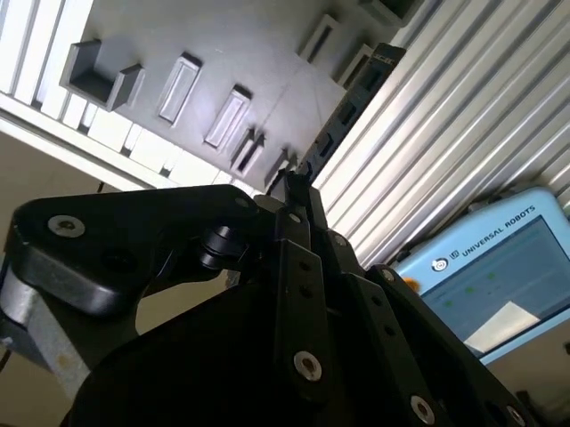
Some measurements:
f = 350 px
How far is the spot at pixel (362, 245) from the spot at pixel (286, 205)?
(a) 27.9 cm
(b) 18.3 cm
Answer: (a)
Let me know the depth of the spot at pixel (218, 308).
(a) 15.9 cm
(b) 7.8 cm
Answer: (b)
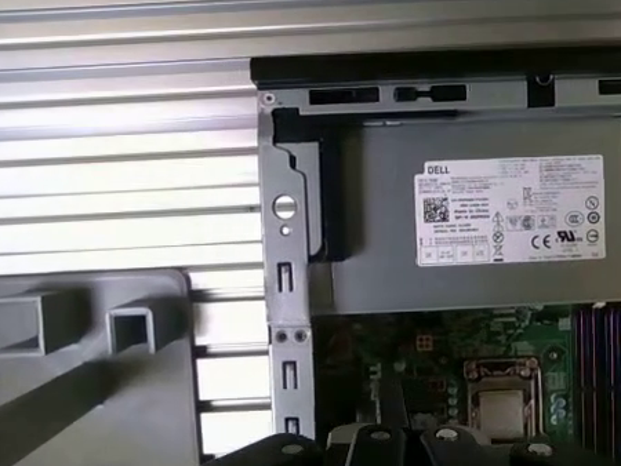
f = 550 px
How far is the spot at pixel (393, 399) from the spot at pixel (262, 108)?
(a) 12.2 cm
(b) 26.7 cm
Answer: (a)
Let me know the depth of the spot at pixel (262, 108).
(a) 130.3 cm
(b) 21.5 cm
(c) 39.2 cm
(d) 71.4 cm
Answer: (b)
